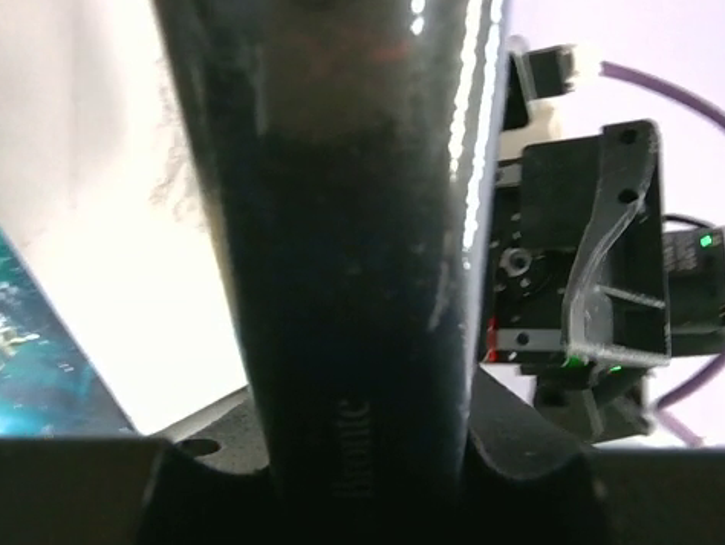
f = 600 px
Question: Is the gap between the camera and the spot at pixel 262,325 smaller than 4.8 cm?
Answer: No.

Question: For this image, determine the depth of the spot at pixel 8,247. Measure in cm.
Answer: 24

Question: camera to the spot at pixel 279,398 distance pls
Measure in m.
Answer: 0.07

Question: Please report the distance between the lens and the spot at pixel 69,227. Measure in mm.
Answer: 297

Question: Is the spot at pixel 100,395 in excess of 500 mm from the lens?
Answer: No.

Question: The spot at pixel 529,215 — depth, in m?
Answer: 0.27

